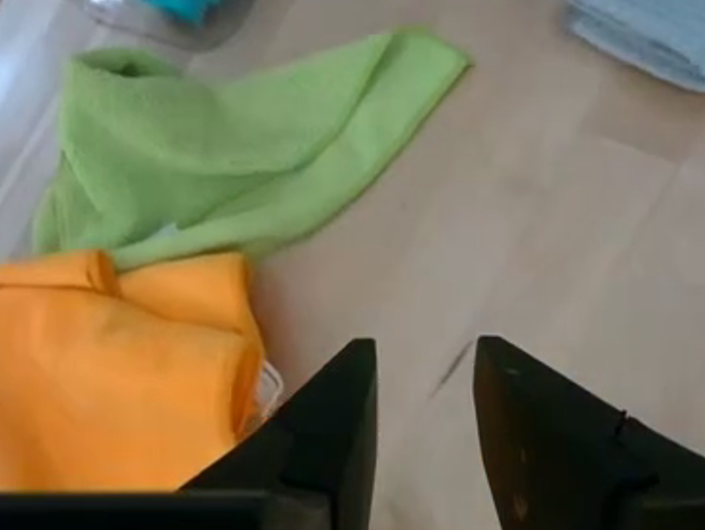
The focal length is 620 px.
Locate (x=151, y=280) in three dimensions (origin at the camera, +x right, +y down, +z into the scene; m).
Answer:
(-0.103, 0.008, 0.318)

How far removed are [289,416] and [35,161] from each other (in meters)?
0.41

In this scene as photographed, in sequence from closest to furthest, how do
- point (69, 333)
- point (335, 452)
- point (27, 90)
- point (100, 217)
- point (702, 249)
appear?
point (335, 452) < point (702, 249) < point (69, 333) < point (100, 217) < point (27, 90)

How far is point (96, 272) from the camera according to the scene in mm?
314

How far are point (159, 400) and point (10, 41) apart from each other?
0.34 m

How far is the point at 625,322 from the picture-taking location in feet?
0.84

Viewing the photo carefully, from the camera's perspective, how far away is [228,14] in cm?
38.6

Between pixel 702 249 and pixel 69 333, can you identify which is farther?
pixel 69 333

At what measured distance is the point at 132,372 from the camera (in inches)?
11.12

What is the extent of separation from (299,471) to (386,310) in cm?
23.8

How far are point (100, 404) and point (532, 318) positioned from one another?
204mm

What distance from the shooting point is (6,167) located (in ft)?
1.40

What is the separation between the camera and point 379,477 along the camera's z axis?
0.28m

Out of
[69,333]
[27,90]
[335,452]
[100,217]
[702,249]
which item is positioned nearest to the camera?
[335,452]

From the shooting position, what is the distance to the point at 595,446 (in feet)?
0.21

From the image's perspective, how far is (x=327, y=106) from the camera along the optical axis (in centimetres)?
33.2

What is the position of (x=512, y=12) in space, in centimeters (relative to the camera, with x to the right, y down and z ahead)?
(8.2, -12.9, 31.3)

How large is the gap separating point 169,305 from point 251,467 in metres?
0.26

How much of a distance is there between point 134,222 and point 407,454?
19.0 centimetres

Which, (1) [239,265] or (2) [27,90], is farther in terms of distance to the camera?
(2) [27,90]

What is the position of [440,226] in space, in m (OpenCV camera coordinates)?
(0.042, -0.018, 0.299)

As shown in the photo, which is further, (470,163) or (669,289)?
(470,163)

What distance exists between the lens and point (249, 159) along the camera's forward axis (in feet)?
1.07
